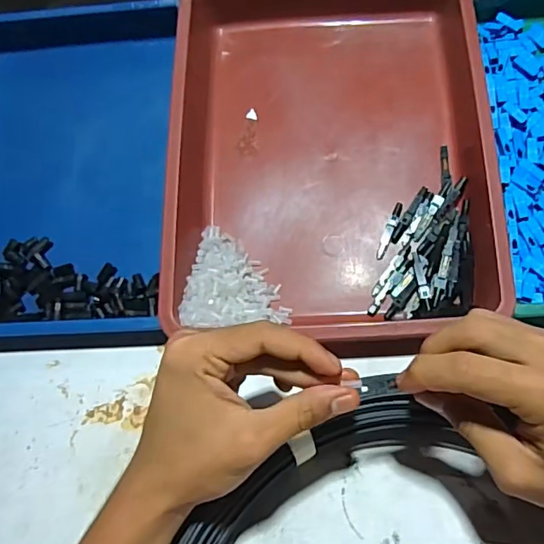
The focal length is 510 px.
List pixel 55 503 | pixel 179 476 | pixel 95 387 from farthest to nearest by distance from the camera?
pixel 95 387 > pixel 55 503 > pixel 179 476

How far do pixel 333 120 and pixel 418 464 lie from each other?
0.309 meters

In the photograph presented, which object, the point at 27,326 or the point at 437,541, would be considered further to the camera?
the point at 27,326

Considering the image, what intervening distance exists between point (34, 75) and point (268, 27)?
23.5 cm

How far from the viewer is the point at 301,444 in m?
0.324

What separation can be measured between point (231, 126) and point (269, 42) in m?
0.100

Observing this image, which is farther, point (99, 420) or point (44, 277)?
point (44, 277)

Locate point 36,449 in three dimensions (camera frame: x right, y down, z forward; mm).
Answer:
(-165, 126, 394)

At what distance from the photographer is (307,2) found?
506 mm

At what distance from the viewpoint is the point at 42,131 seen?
1.716 ft

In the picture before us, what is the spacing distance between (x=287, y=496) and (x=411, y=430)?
9.5 centimetres

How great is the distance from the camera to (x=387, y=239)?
434 millimetres

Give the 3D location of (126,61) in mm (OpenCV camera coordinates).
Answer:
(-143, -213, 531)

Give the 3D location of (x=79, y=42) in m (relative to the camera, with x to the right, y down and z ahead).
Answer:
(-0.186, -0.228, 0.526)

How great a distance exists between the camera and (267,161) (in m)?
0.477

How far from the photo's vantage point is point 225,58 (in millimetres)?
502

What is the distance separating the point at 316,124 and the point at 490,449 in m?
0.334

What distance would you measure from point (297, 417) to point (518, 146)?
1.034 ft

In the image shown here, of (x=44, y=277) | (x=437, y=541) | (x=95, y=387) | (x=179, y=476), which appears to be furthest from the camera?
(x=44, y=277)

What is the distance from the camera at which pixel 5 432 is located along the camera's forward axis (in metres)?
0.406

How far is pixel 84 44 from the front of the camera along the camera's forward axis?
1.735ft

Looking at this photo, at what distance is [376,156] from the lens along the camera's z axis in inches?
18.16

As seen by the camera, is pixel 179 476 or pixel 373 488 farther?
pixel 373 488
